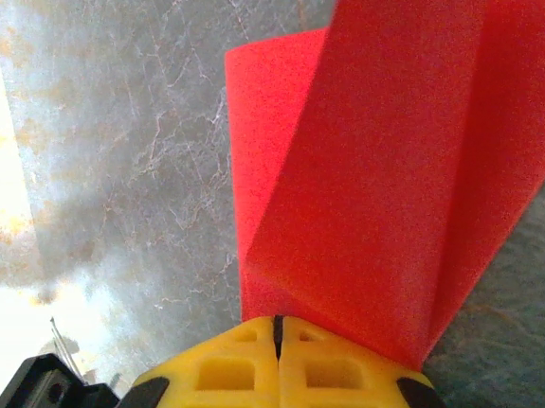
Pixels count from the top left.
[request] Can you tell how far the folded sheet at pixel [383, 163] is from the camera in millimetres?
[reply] 62 mm
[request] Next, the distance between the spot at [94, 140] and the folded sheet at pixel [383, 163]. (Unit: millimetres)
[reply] 193 mm
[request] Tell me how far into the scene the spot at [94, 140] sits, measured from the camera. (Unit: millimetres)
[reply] 211 mm
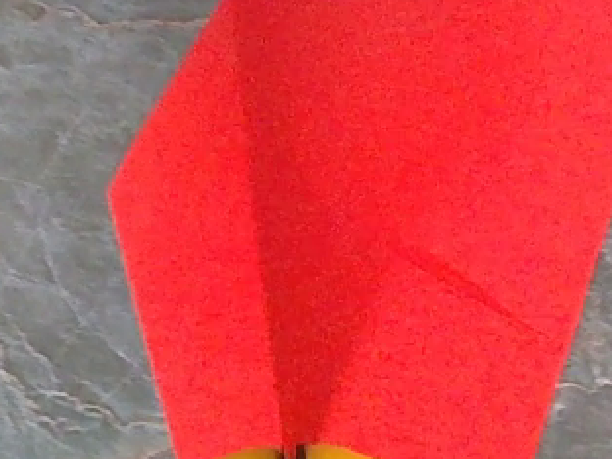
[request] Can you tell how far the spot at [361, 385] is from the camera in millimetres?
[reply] 130 mm
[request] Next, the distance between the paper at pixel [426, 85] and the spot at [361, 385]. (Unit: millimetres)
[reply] 57 mm
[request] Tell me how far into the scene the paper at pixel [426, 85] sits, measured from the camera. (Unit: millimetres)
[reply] 145 mm
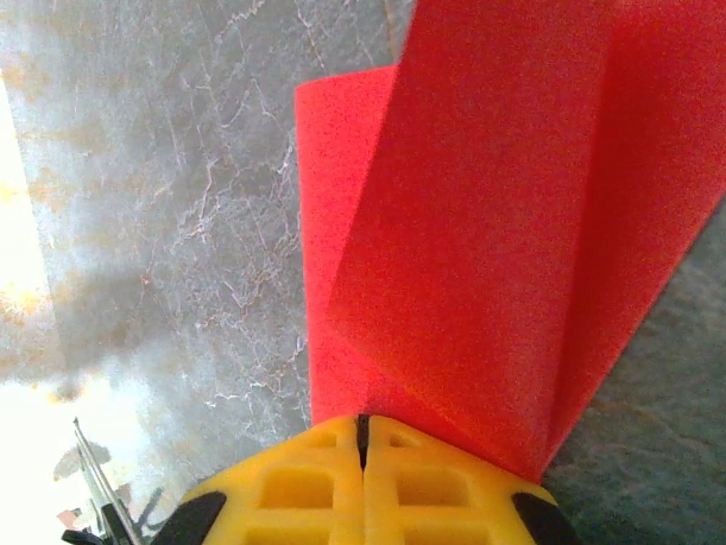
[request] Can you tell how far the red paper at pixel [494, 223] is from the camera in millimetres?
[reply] 64 mm
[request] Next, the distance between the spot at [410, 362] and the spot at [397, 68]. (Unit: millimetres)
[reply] 49 mm
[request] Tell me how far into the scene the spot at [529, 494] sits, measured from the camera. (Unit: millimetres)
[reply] 64 mm
